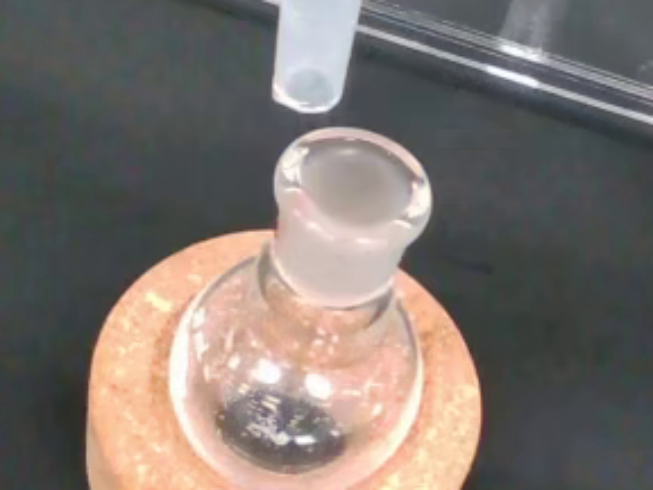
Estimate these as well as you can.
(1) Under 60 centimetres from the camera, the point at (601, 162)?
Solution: yes
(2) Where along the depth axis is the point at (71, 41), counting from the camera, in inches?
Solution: 14.3 inches
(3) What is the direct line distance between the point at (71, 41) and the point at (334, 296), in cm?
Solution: 15.1 centimetres
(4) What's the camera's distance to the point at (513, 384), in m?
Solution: 0.323 metres
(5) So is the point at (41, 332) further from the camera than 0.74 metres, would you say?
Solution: no
